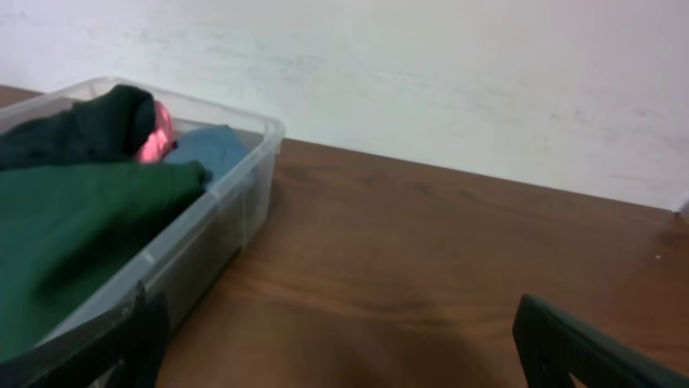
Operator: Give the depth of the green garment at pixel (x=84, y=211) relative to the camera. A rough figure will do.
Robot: ~26 cm.
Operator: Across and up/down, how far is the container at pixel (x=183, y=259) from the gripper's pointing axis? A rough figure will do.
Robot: Left: 14 cm, down: 10 cm.
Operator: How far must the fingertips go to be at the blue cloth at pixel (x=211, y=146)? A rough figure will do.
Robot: ~35 cm.
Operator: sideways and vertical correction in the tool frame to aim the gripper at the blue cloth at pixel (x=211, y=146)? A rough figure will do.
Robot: Left: 15 cm, down: 5 cm.
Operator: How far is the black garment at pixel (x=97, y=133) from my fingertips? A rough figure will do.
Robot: ~36 cm.
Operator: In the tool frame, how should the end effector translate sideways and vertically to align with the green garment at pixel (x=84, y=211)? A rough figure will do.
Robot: Left: 19 cm, down: 5 cm.
